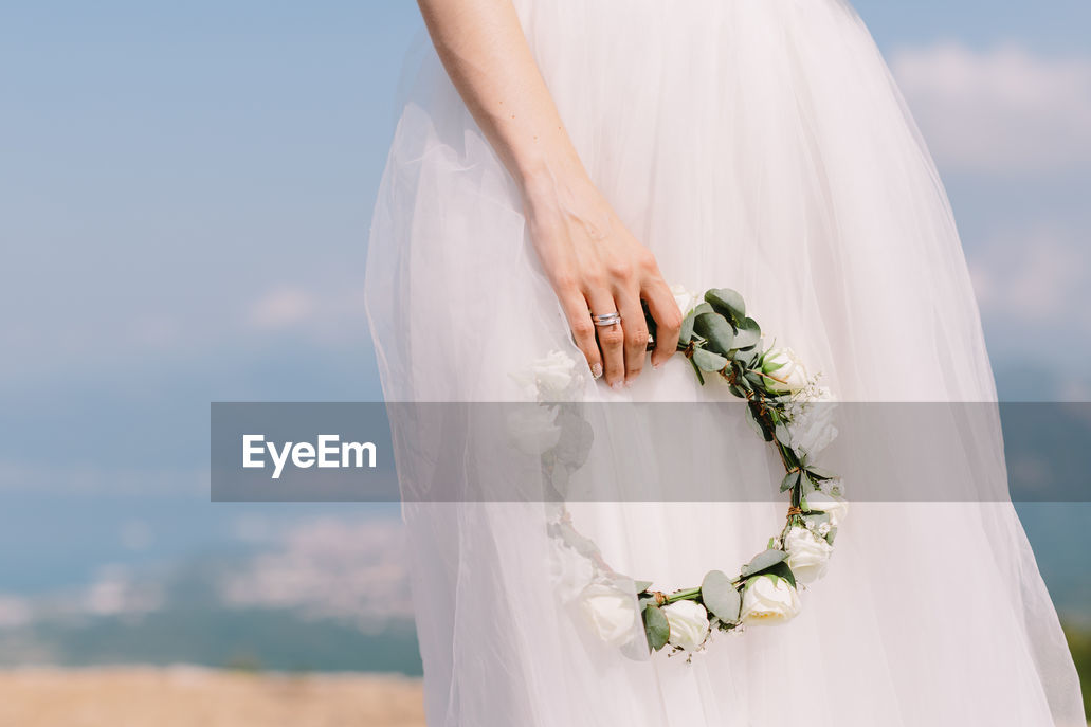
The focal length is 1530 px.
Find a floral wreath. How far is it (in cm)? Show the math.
Location: (767, 414)
Endpoints: (642, 657), (741, 297)
Size in pixels = √((741 − 642)² + (657 − 297)²) = 373 px
Physical size ≈ 27.0 cm
Depth = focal length × physical size ÷ size in pixels = 1530 × 27.0 ÷ 373 = 110.8 cm
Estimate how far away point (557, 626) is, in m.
1.060
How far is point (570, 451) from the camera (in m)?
1.088
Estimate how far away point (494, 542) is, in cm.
107.5
